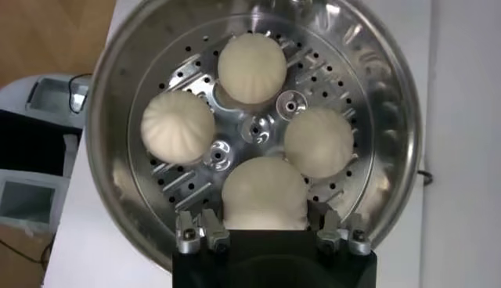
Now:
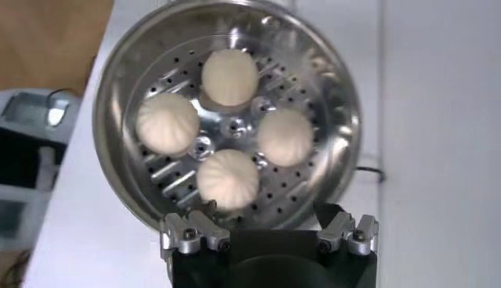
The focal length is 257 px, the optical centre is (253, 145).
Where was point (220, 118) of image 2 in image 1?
[240, 119]
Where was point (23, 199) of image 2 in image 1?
[51, 186]
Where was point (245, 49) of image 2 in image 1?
[269, 33]
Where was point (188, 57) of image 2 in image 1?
[201, 45]
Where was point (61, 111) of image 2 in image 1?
[82, 97]
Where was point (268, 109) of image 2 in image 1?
[298, 107]
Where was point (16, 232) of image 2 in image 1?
[49, 215]
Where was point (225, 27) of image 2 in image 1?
[245, 4]
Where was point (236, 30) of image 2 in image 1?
[257, 8]
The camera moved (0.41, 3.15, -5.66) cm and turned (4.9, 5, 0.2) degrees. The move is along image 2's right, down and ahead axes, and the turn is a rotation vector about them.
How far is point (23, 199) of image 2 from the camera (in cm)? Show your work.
Same point in image 1: (51, 186)
Lens distortion: small
Corrected for the turn = (51, 186) rotated by (-4.9, -5, -0.2) degrees = (8, 214)
Parallax in x = 8 - 23 = -15 px
Pixels from centre = 8 - 253 = -245 px
Depth = (focal length * move right - pixels from centre * move ahead) / parallax = (257 * 0.41 - (-245) * (-5.66)) / (-15) = (105.37 - 1386.7) / (-15) = -1281.33 / (-15) = 85.4 cm
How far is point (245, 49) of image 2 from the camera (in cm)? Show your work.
Same point in image 1: (269, 33)
Lens distortion: small
Corrected for the turn = (269, 33) rotated by (-4.9, -5, -0.2) degrees = (246, 58)
Parallax in y = 58 - 49 = 9 px, too small to triangulate
Depth ~ 38.2 cm
